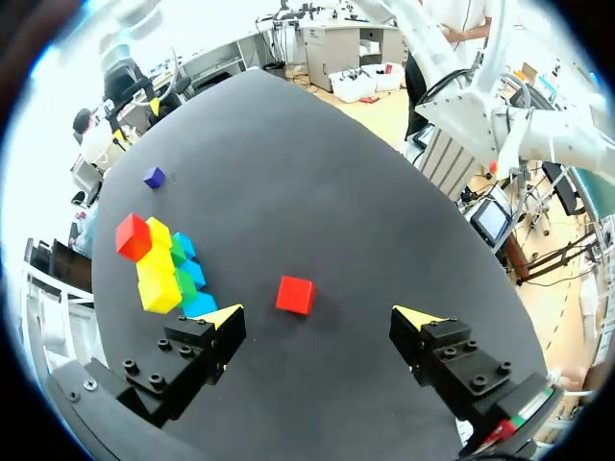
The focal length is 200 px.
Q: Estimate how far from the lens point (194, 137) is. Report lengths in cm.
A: Around 36.1 centimetres.
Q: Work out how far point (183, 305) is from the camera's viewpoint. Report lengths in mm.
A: I'd estimate 174 millimetres.
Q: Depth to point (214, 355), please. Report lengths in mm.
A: The camera is 67 millimetres from point (214, 355).
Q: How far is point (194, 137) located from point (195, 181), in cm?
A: Somewhere around 15.9 centimetres.
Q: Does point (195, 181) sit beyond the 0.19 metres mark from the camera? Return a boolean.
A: true
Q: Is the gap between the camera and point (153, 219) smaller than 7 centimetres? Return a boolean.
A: false
